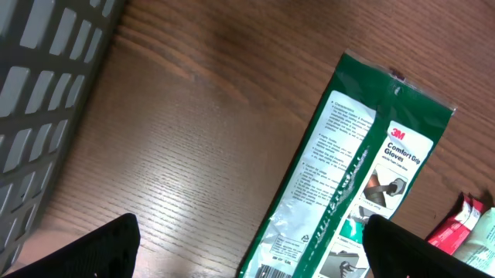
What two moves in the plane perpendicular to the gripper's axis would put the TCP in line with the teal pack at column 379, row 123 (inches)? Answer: right: 5.2, then down: 1.0
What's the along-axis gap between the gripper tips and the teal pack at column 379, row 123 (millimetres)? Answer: 166
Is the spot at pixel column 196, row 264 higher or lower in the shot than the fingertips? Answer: lower
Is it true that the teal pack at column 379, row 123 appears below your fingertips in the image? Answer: no
